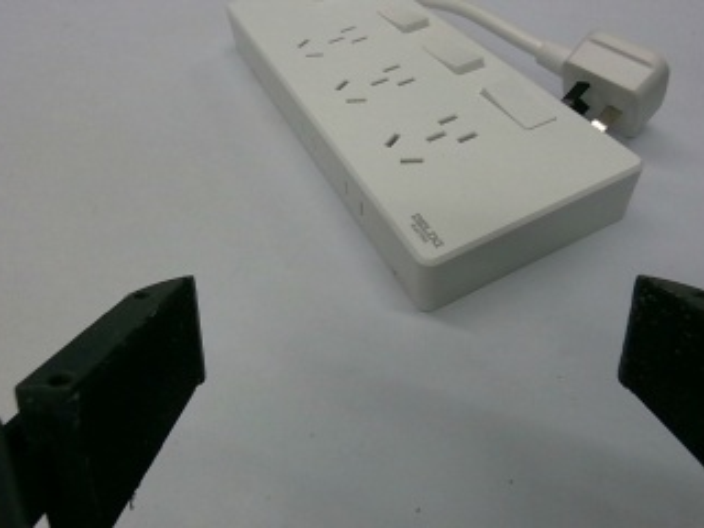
Query: Say the depth of the spot at pixel <364, 159>.
(A) 33.5 cm (B) 8.6 cm (C) 66.2 cm (D) 17.0 cm
Result: D
Query: How far would I have to move to get from the spot at pixel <172, 146> to the spot at pixel <328, 133> in a straight line?
(A) 4.2 cm (B) 2.0 cm (C) 1.0 cm (D) 8.9 cm
Result: D
Query: From where the camera sits, does the spot at pixel <377, 445> lie nearer than the spot at pixel <172, 146>?
(A) No (B) Yes
Result: B
Query: Please identify which of the spot at pixel <328, 133> and the spot at pixel <531, 353> is nearest the camera.
(A) the spot at pixel <328, 133> (B) the spot at pixel <531, 353>
Result: B
